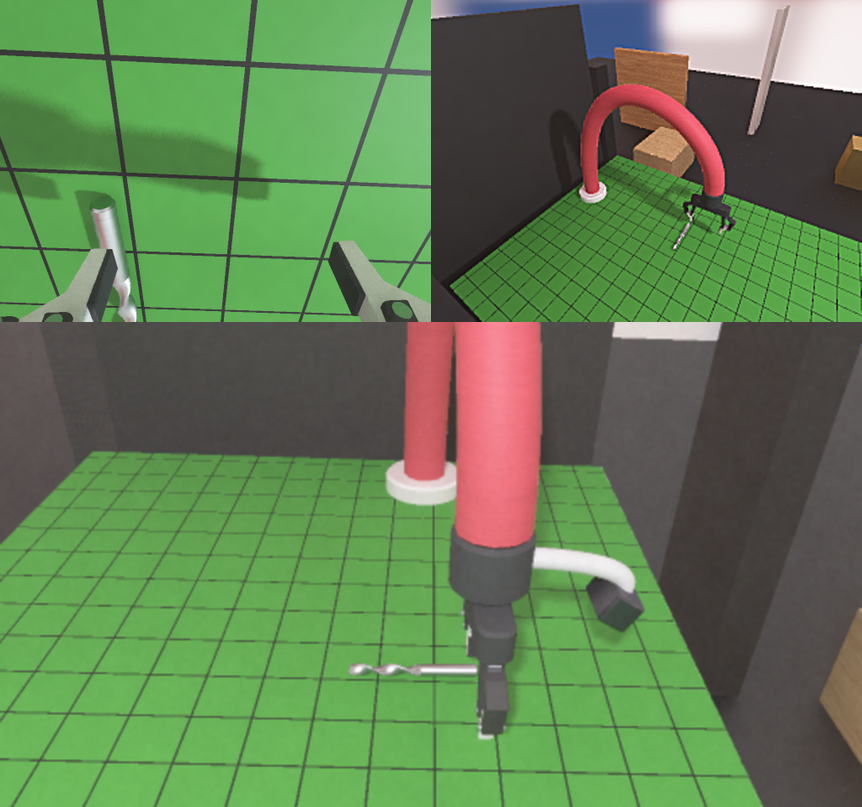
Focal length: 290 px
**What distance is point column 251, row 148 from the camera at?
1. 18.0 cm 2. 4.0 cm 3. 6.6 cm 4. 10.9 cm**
4.

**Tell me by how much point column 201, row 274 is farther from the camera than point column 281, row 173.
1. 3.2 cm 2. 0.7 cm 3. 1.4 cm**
1.

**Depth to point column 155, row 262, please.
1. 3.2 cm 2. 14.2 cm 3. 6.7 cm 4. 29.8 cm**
2.

